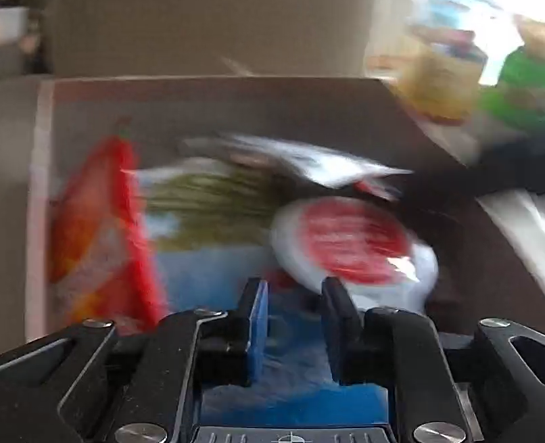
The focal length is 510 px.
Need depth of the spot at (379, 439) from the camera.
64 millimetres
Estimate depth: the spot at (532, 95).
422 millimetres
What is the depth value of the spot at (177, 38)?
306 millimetres
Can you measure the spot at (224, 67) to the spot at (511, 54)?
282 millimetres
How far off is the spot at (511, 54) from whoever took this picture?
423 millimetres
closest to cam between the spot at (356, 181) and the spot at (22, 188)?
the spot at (356, 181)
